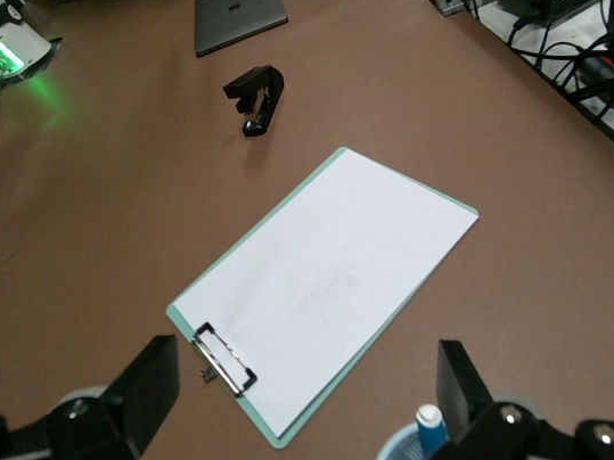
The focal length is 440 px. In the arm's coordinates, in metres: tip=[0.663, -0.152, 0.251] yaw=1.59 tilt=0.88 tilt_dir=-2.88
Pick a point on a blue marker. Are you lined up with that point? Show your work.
Blue marker: at (430, 428)
Where the gripper would land if lowered straight down: (392, 442)
Offset right in the image ≈ 0.026 m
Offset up in the image ≈ 0.002 m
Image right, in the arm's axes = (cos(yaw), sin(yaw)) = (cos(1.59), sin(1.59)) = (-0.019, 1.000)
Image up, in the arm's axes = (-sin(yaw), cos(yaw)) = (-1.000, -0.019)
Move = offset right × image right + offset up × image up = 0.026 × (-0.019, 1.000) + 0.002 × (-1.000, -0.019) = (-0.002, 0.026) m
New position = tip + move = (0.663, -0.152) + (-0.002, 0.026) = (0.661, -0.126) m
Distance to move = √((-0.002)² + 0.026²) = 0.026 m
Lined up (within 0.02 m)? 0.026 ≥ 0.02, so no
